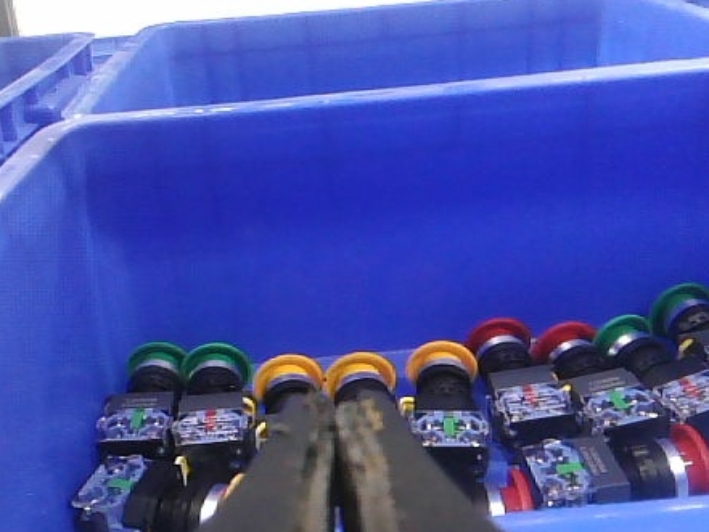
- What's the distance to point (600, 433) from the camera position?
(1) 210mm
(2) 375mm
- (2)
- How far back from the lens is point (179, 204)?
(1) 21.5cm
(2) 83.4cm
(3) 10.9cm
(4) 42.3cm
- (4)
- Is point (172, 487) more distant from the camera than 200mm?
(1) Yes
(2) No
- (1)
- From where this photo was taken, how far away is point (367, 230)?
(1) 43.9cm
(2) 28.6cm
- (1)
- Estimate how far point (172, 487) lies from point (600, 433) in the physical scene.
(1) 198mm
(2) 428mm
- (1)
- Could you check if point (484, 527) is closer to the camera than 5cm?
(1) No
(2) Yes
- (1)
